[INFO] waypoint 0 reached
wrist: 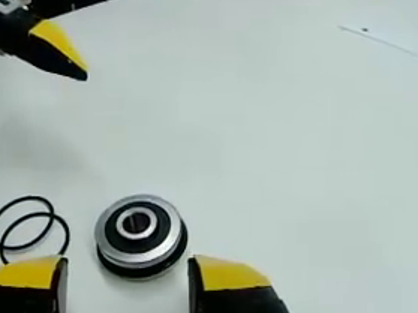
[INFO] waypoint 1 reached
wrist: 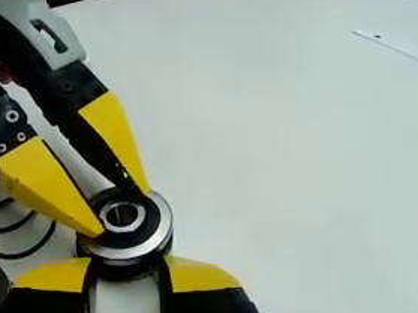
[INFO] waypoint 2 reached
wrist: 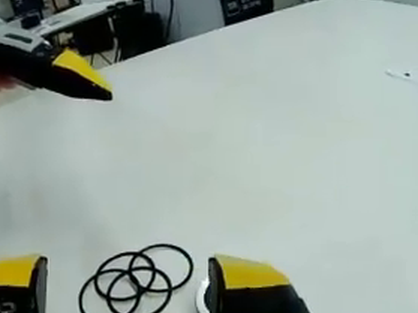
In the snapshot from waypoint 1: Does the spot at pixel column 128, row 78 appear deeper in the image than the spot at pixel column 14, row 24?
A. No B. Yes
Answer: B
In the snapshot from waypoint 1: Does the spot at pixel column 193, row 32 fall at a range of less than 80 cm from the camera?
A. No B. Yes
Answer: B
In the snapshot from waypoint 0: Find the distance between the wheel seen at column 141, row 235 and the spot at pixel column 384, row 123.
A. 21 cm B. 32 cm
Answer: A
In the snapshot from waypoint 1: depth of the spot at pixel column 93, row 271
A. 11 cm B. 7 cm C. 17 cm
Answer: A
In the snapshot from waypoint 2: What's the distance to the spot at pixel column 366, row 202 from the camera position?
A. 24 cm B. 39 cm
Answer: A
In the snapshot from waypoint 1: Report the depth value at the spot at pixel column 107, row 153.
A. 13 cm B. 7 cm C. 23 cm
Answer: A
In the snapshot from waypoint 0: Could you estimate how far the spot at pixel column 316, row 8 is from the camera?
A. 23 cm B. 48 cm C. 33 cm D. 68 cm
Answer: B
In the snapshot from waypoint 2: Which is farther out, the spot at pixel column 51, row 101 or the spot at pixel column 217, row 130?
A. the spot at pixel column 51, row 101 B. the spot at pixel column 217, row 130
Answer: A
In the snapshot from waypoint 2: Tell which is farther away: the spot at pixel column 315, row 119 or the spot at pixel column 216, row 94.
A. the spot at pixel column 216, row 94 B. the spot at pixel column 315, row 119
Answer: A
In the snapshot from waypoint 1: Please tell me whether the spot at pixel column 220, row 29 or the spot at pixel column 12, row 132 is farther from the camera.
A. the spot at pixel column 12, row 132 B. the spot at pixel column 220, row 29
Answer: B
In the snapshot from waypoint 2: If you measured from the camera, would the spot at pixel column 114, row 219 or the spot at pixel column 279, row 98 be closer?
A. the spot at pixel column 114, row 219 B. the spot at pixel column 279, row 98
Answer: A
